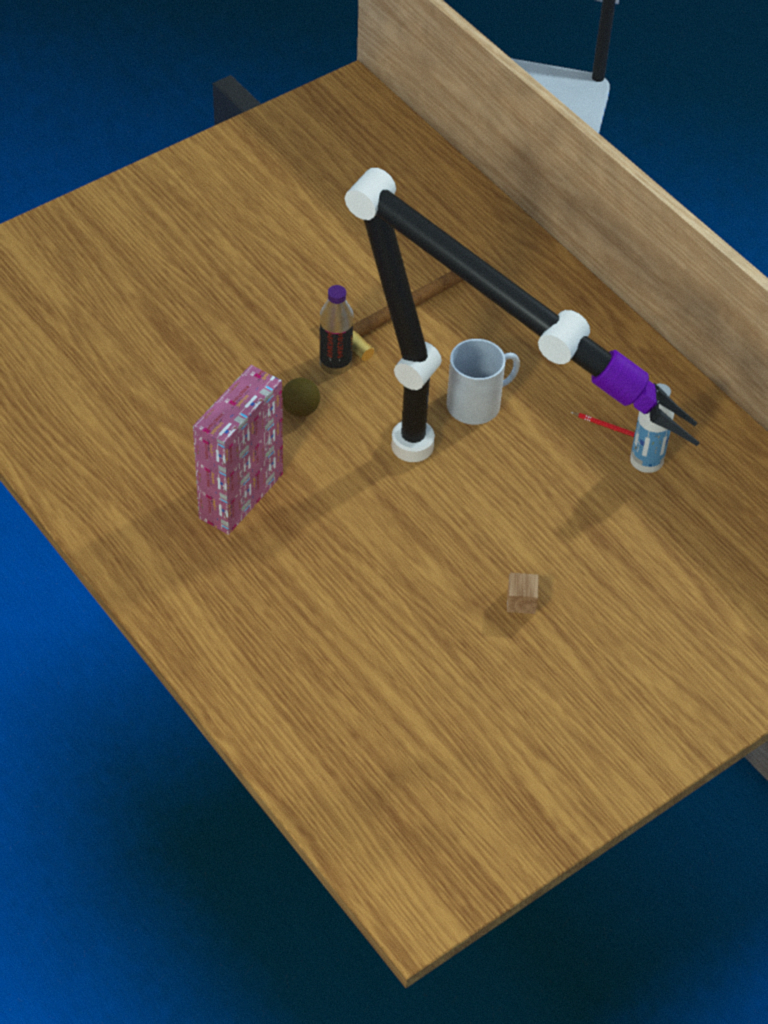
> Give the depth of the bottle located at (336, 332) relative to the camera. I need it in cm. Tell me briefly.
About 335 centimetres.
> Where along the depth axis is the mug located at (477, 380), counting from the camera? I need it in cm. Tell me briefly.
Depth: 329 centimetres.
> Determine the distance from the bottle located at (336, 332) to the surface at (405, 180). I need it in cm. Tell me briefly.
approx 50 centimetres
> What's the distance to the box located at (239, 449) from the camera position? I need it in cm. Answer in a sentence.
The box located at (239, 449) sits about 310 centimetres away.
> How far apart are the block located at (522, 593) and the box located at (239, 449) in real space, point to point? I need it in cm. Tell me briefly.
Best guess: 48 centimetres.
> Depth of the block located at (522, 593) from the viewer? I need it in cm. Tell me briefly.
Somewhere near 311 centimetres.
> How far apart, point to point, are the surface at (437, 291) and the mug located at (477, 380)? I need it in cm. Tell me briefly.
Somewhere around 31 centimetres.
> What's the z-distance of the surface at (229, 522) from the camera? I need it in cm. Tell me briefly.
Estimated at 319 centimetres.
